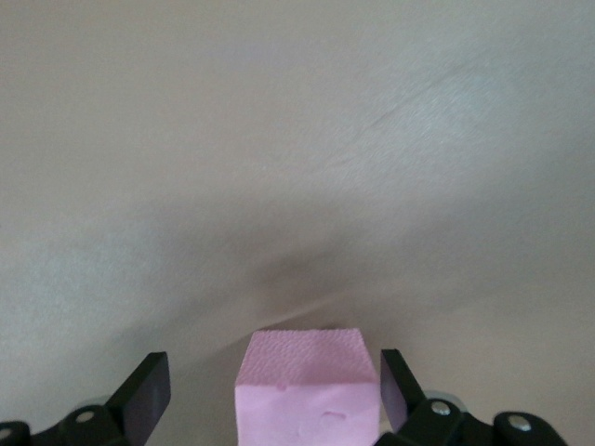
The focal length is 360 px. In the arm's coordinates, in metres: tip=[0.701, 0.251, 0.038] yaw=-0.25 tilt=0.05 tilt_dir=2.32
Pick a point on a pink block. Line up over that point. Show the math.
Pink block: pixel (307, 389)
Spot straight below the gripper: (275, 355)
Gap right in the image: about 0.014 m
Gap up in the image: about -0.006 m
Image right, in the arm's axes = (cos(yaw), sin(yaw)) = (cos(-0.25), sin(-0.25)) = (0.969, -0.247)
Image up, in the arm's axes = (-sin(yaw), cos(yaw)) = (0.247, 0.969)
Move = gap right * image right + gap up * image up = 0.014 * (0.969, -0.247) + (-0.006) * (0.247, 0.969) = (0.012, -0.009) m
Goal = tip + move = (0.701, 0.251) + (0.012, -0.009) = (0.713, 0.242) m
Distance to move = sqrt(0.012^2 + (-0.009)^2) = 0.015 m
Lined up before moving (within 0.02 m)? 0.015 < 0.02, so yes
